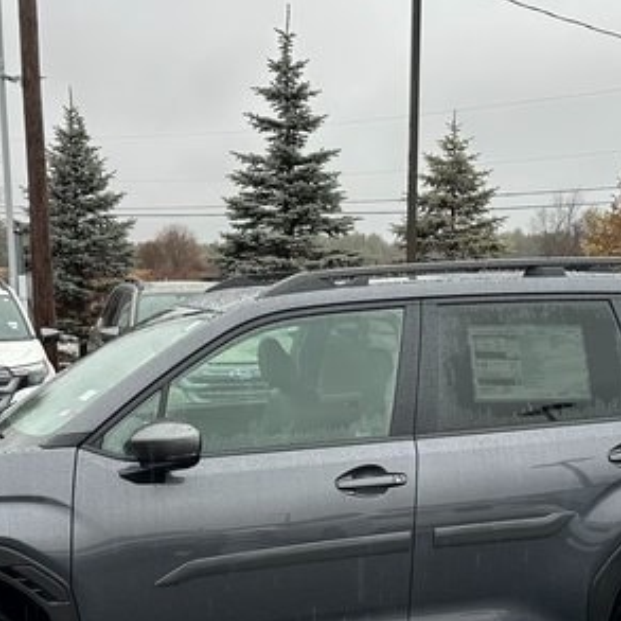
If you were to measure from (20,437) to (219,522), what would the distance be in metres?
0.81

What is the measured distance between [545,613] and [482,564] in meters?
0.31

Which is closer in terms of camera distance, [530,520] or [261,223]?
[530,520]

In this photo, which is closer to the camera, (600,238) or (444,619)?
(444,619)

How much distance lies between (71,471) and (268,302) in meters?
0.92

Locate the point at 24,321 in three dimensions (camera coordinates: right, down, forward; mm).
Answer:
(-2888, 110, 10050)

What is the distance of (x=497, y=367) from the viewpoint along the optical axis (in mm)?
3622

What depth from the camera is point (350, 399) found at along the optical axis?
11.4ft

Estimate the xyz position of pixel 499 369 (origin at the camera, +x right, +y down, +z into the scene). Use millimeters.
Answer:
(669, 217, 3615)

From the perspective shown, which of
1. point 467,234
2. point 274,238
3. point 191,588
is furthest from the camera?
point 467,234

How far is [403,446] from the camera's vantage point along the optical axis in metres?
3.39

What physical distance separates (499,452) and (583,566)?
1.64ft

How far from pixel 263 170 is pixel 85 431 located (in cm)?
2100

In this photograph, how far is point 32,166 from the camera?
12.3 metres

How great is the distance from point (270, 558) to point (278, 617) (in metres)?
0.21

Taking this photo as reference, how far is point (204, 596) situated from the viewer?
3.13m

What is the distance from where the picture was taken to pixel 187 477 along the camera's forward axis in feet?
10.4

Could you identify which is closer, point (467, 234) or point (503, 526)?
point (503, 526)

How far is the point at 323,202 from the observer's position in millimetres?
24101

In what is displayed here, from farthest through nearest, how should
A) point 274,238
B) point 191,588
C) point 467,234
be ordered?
point 467,234 > point 274,238 > point 191,588

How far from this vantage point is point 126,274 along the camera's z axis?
92.6ft

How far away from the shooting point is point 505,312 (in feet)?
12.1

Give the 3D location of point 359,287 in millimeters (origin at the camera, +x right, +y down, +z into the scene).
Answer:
(174, -78, 3685)
